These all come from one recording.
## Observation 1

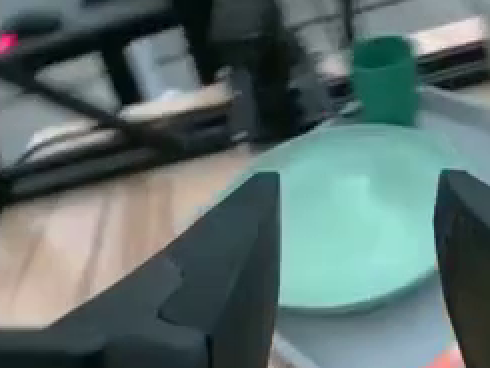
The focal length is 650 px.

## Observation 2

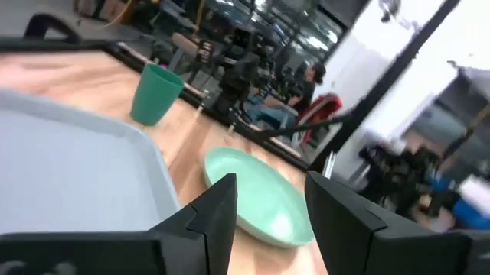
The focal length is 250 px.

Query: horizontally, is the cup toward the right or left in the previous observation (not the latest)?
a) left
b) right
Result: b) right
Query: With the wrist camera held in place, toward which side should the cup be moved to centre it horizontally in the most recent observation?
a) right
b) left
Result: a) right
